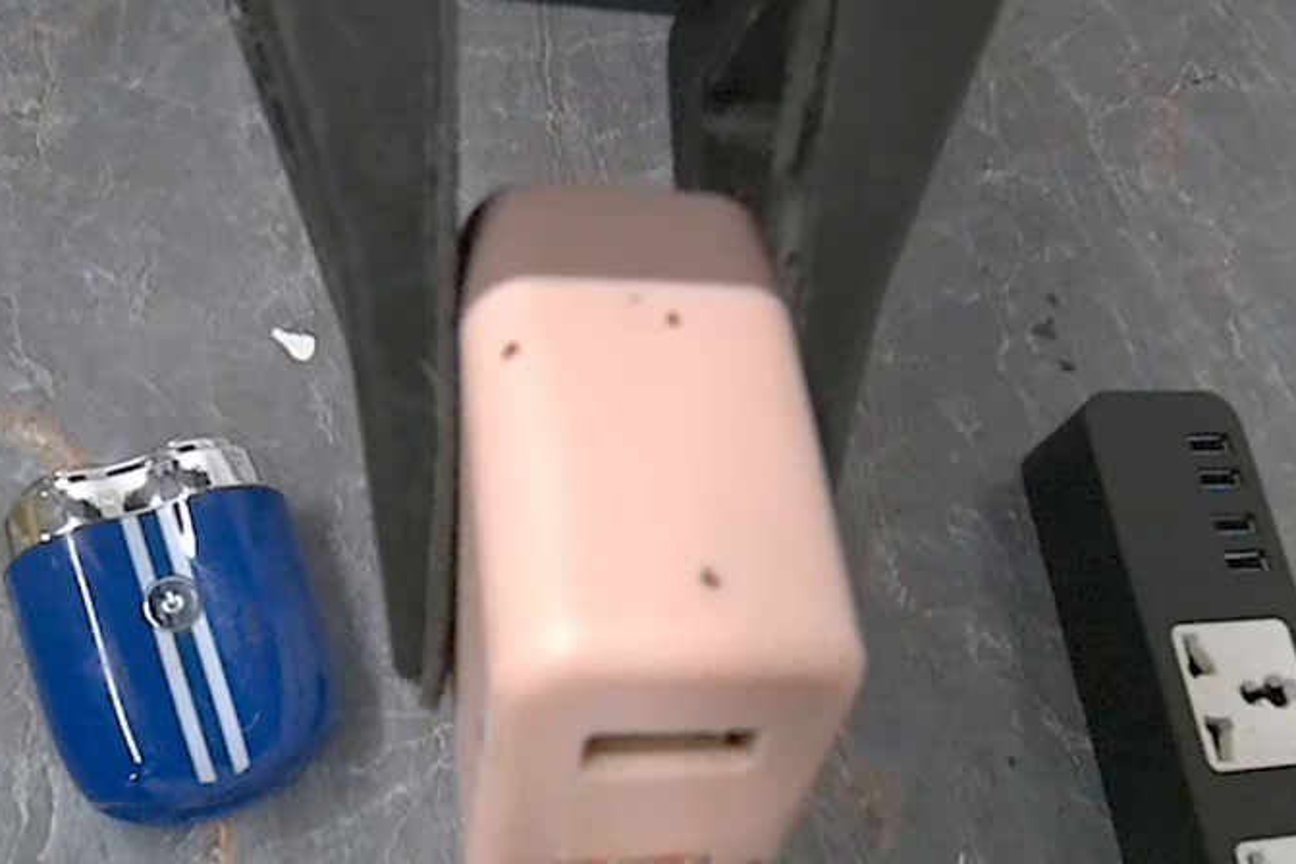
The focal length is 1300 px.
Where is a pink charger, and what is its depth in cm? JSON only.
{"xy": [652, 591], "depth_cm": 8.4}
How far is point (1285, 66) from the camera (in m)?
0.45
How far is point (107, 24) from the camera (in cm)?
33.7
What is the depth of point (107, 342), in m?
0.30
